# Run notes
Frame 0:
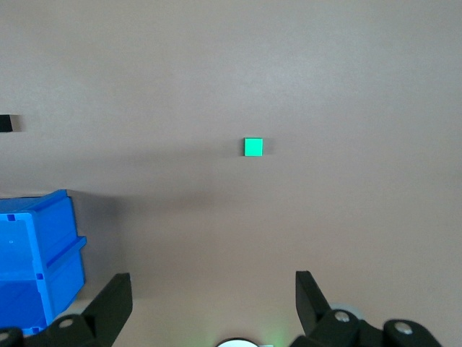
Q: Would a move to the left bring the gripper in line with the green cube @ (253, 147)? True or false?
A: False
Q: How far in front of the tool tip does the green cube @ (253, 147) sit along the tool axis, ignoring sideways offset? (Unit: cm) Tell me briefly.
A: About 40.6 centimeters along the axis.
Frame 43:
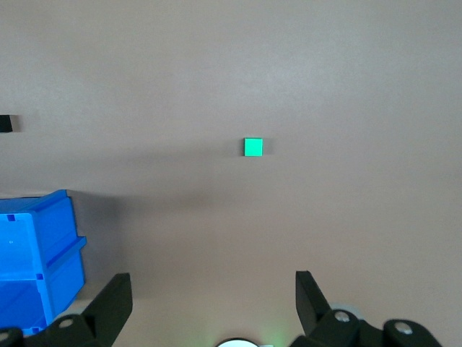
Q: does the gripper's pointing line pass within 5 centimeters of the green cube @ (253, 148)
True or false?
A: False
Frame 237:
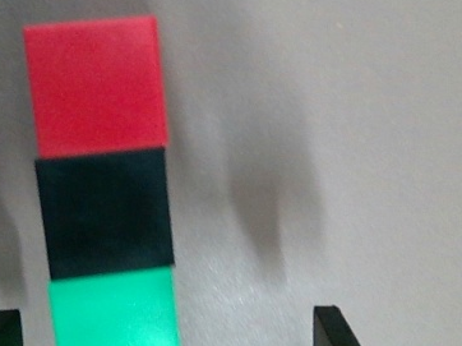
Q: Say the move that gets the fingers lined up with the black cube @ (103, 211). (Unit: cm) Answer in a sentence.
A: Translate 1.6 centimeters left and 4.3 centimeters up.
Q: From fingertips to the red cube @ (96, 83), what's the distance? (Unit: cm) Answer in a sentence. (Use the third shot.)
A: Distance is 8.3 centimeters.
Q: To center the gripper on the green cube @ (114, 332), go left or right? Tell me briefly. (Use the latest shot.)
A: Should be left.
